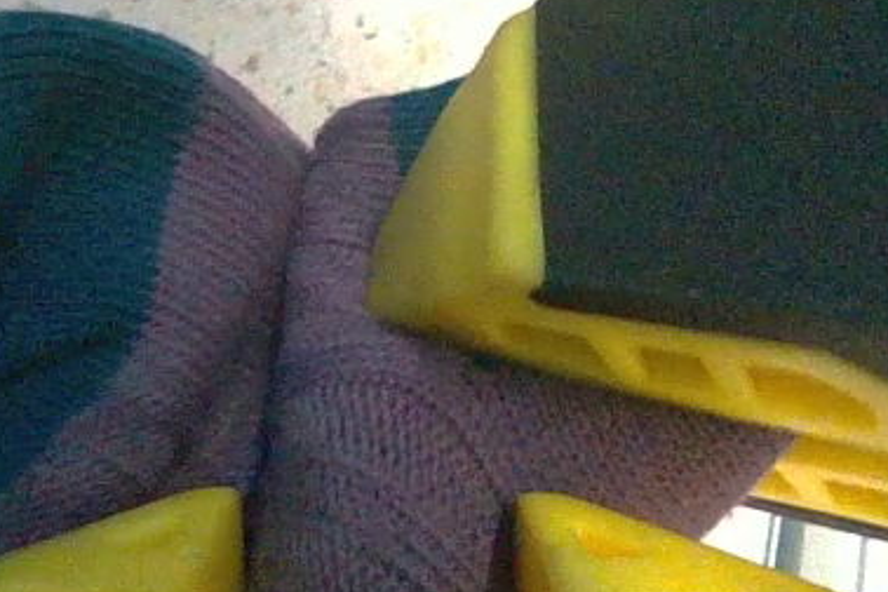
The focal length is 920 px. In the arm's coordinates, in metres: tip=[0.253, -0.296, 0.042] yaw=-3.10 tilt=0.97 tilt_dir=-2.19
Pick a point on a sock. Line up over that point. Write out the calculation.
Sock: at (405, 442)
Going straight down, the gripper lands at: (373, 543)
Offset right in the picture ≈ 0.000 m
Offset up in the picture ≈ 0.010 m
Picture right, in the arm's axes = (cos(yaw), sin(yaw)) = (cos(-3.10), sin(-3.10)) = (-0.999, -0.042)
Picture up, in the arm's axes = (-sin(yaw), cos(yaw)) = (0.042, -0.999)
Move = offset right * picture right + offset up * picture up = 0.000 * (-0.999, -0.042) + 0.010 * (0.042, -0.999) = (0.000, -0.010) m
New position = tip + move = (0.253, -0.296) + (0.000, -0.010) = (0.253, -0.306) m
Length of the move = sqrt(0.000^2 + (-0.010)^2) = 0.010 m
Lined up already (within 0.02 m)? 0.010 < 0.02, so yes
